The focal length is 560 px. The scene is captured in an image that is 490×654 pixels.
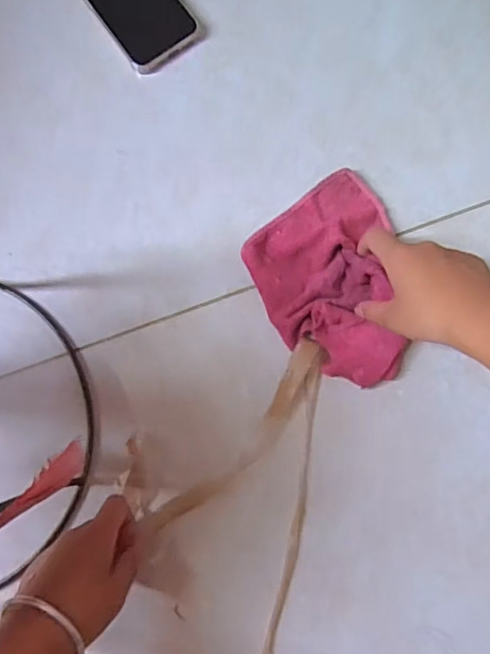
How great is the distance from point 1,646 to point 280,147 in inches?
16.99

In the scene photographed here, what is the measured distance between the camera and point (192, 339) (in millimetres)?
485

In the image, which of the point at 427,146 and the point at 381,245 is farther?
the point at 427,146

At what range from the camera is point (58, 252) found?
1.643 ft

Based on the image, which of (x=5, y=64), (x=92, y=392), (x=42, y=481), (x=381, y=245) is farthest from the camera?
(x=5, y=64)

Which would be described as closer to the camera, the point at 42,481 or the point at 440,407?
the point at 42,481

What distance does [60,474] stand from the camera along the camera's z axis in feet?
1.061

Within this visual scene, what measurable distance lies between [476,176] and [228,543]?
15.10 inches

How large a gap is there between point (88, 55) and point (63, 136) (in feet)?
0.264

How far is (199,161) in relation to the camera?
511 mm

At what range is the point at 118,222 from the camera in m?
0.504

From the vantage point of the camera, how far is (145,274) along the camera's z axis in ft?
1.638

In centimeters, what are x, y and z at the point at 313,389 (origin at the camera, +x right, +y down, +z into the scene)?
(5.8, 5.3, 47.4)

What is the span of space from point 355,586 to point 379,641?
4.5 centimetres

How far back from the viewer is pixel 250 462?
468 mm

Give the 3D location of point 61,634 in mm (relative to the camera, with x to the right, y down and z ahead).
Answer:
(-111, 185, 339)

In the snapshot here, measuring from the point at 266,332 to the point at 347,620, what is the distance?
241 millimetres

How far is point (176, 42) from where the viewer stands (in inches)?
20.33

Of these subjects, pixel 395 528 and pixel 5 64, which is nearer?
pixel 395 528

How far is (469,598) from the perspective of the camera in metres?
0.458

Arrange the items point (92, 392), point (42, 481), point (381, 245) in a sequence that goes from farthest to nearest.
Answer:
point (92, 392)
point (381, 245)
point (42, 481)

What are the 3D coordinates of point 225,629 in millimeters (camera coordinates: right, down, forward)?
(-16, 243, 454)

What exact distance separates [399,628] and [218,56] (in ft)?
1.711
